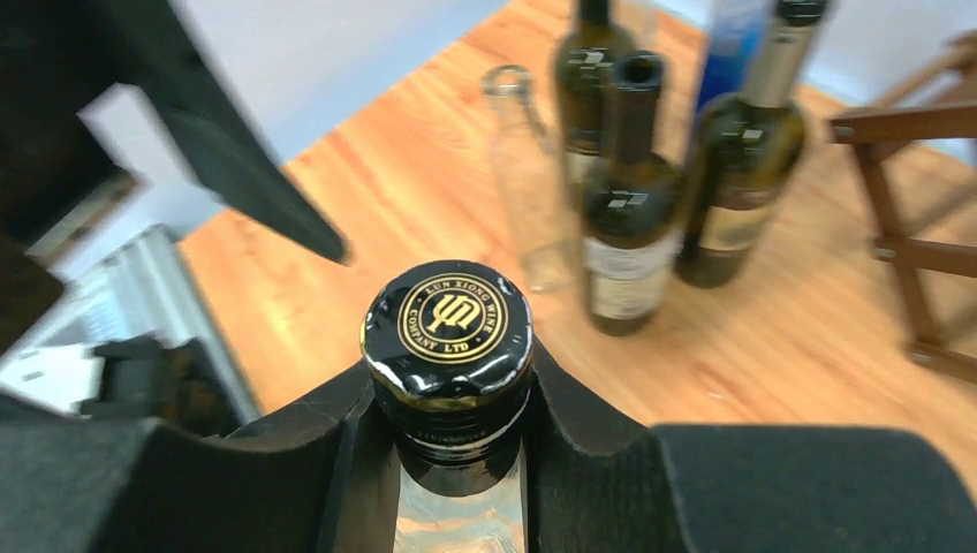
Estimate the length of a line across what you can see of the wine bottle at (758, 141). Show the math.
Physical span ≈ 6.7 cm
Edges: (699, 121), (799, 156)
Span in the image = √((799 − 699)² + (156 − 121)²) = 106 px
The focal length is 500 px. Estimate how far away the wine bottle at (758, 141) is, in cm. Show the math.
Depth = focal length × physical span / span in the image = 500 × 6.7 / 106 = 31.6 cm
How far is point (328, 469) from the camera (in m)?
0.07
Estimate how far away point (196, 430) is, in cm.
47.2
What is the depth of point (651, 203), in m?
0.31
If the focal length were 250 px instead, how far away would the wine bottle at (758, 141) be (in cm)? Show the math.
Depth = focal length × physical span / span in the image = 250 × 6.7 / 106 = 15.8 cm
